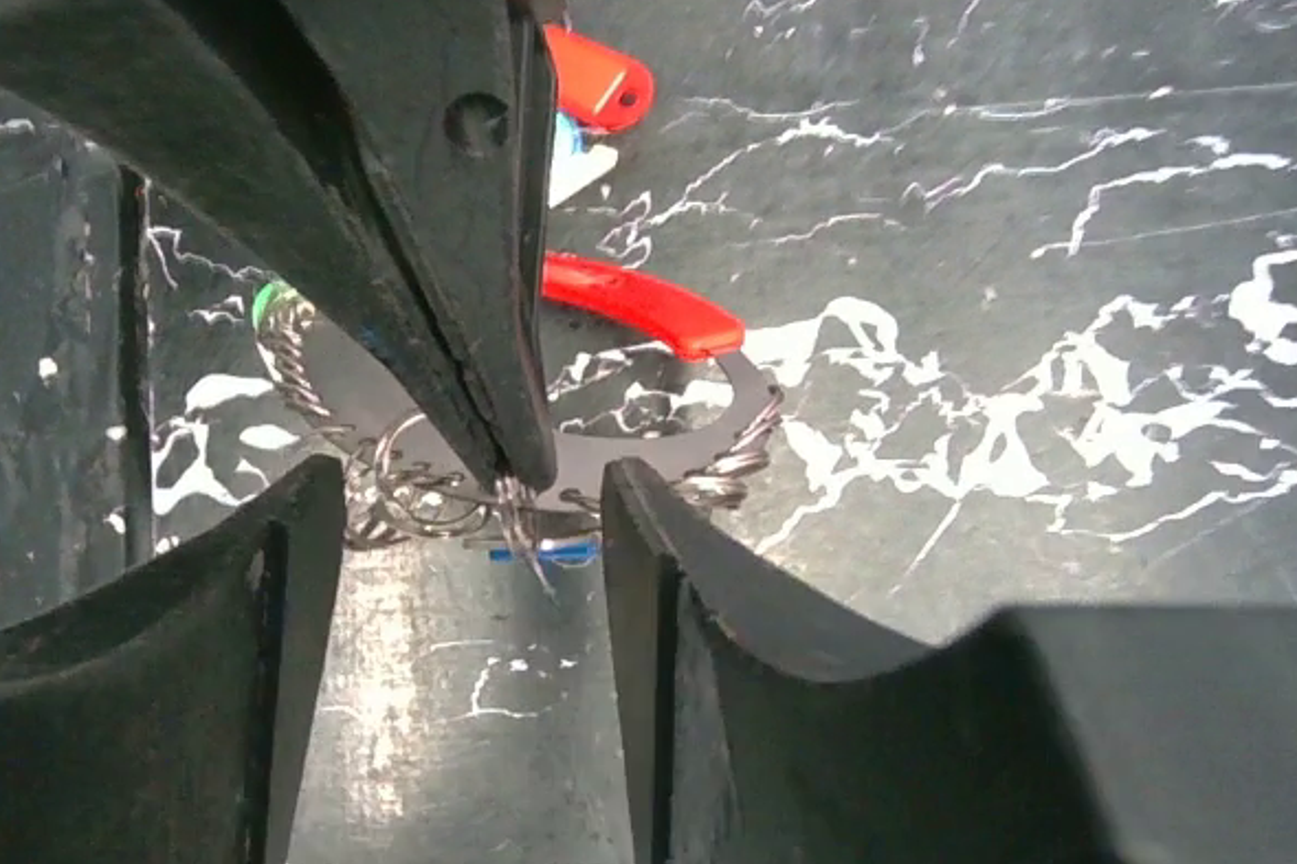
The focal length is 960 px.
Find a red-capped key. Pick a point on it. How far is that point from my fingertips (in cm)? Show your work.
Where the fingertips would meet: pixel (467, 477), depth ≈ 14.9 cm
Red-capped key: pixel (603, 80), depth ≈ 26.7 cm
Ahead = object depth − fingertip depth = 26.7 − 14.9 = 11.8 cm
Right of the fingertips ≈ 3.2 cm
Down from the fingertips ≈ -9.7 cm
Straight-line distance = √(ahead² + right² + down²) = √(11.8² + 3.2² + (-9.7)²) = 15.6 cm
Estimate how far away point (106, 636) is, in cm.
7.7
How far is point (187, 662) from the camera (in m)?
0.077
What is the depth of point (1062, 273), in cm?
26.4
